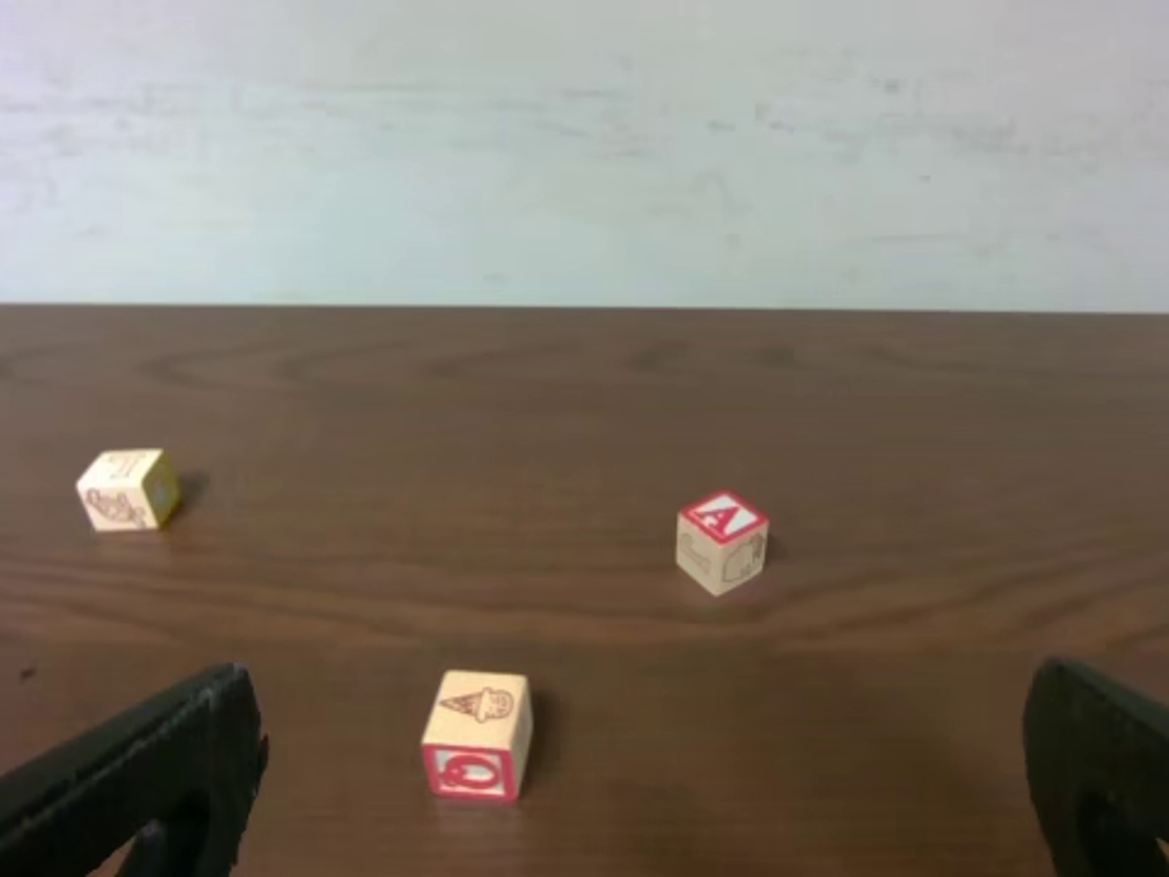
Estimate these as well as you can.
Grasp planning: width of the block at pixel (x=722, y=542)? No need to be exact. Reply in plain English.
My estimate is 4 cm.

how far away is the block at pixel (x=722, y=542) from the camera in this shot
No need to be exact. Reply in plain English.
Close to 34 cm.

